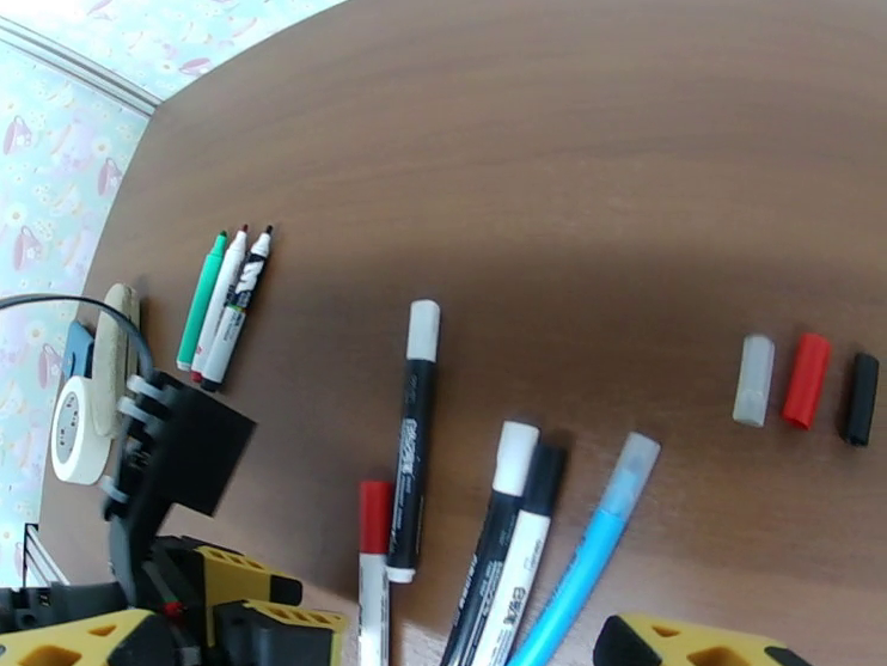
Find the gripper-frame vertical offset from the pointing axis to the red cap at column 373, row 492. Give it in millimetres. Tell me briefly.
Move the gripper 80 mm down.
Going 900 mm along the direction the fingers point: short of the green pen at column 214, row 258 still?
No
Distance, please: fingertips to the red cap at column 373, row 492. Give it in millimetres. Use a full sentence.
The gap between the jaw tips and the red cap at column 373, row 492 is about 169 mm.
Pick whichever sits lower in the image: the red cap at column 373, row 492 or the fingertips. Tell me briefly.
The fingertips are lower in the image.
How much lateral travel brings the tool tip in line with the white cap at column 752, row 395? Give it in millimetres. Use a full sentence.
The left/right displacement of the white cap at column 752, row 395 relative to the tool tip is 147 mm to the right.
